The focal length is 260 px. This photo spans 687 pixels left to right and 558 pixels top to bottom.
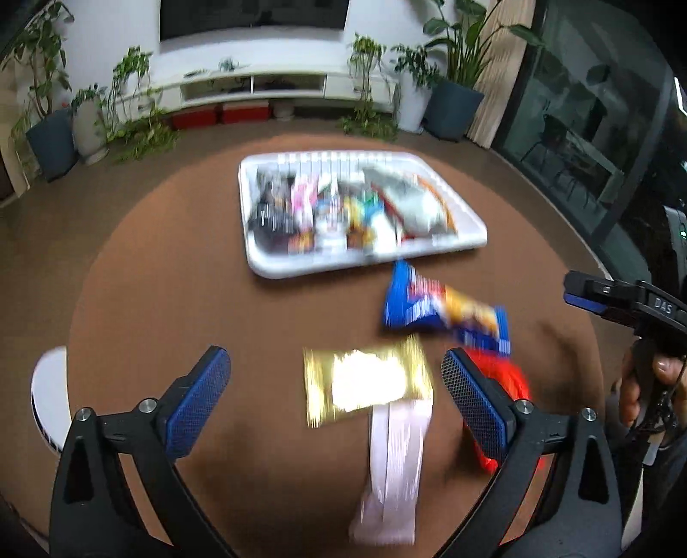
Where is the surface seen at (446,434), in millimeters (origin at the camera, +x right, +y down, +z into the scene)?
(86, 120, 168)

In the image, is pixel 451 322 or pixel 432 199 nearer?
pixel 451 322

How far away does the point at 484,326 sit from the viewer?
21.1cm

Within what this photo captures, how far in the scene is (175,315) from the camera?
7.87 inches

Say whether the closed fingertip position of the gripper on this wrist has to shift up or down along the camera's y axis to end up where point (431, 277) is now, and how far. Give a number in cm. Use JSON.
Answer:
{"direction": "up", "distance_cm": 3.7}

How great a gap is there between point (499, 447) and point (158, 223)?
35.8 centimetres

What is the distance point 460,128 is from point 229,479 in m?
2.89

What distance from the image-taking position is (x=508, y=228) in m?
0.36

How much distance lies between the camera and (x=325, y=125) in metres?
1.71

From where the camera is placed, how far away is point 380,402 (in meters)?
0.18

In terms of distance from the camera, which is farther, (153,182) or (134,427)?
(153,182)

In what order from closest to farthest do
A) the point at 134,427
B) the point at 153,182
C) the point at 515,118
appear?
the point at 134,427, the point at 153,182, the point at 515,118

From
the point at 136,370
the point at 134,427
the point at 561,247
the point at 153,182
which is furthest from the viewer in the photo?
the point at 561,247

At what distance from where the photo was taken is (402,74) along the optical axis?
1643 millimetres

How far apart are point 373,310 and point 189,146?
171.2 cm

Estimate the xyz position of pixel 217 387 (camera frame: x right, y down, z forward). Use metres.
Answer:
(-0.046, 0.042, 0.091)

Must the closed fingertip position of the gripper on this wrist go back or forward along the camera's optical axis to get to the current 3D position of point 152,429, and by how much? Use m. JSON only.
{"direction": "back", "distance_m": 0.078}

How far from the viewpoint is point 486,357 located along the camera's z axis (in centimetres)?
18.9

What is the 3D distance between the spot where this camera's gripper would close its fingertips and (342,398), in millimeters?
72

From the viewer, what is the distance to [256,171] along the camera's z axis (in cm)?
31.6

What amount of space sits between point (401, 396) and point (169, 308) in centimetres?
20.8

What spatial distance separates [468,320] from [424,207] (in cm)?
12.9

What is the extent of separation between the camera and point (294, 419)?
0.17 meters

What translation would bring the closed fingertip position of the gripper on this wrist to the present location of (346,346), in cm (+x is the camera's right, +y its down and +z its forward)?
(0.9, 1.8, 7.7)

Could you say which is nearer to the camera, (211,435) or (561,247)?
(211,435)

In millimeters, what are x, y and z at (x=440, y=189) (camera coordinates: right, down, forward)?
(140, -120, 322)

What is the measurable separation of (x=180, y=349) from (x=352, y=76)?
1.99 m
